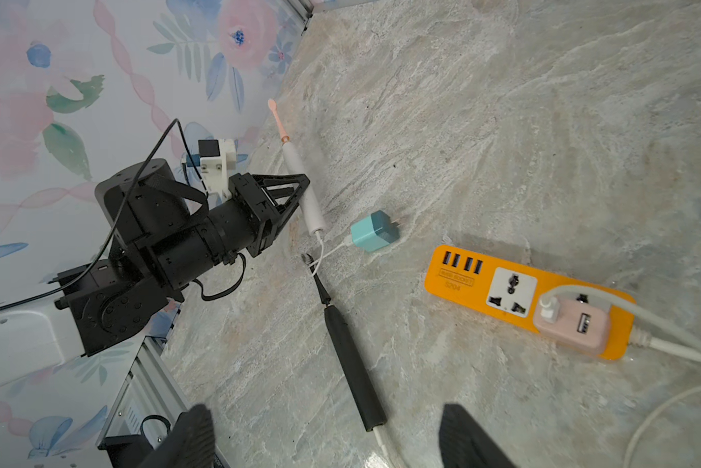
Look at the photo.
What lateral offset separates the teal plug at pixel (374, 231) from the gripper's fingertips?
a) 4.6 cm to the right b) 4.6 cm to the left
a)
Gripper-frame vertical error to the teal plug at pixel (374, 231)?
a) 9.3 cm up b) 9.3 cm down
b)
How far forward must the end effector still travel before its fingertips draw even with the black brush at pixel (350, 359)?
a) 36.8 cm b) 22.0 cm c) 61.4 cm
b)
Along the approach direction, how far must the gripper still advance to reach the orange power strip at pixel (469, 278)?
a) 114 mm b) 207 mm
b)
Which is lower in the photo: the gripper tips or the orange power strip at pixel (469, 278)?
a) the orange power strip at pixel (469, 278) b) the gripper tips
b)
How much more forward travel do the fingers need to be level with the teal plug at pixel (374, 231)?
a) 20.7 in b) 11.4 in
b)
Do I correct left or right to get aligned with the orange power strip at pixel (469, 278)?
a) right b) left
a)
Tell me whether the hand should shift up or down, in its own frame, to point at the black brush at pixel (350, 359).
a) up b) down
b)
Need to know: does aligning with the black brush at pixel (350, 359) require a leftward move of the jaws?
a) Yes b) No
b)
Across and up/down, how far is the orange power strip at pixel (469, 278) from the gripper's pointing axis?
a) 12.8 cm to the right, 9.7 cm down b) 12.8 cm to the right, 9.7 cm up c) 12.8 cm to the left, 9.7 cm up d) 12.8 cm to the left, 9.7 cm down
a)
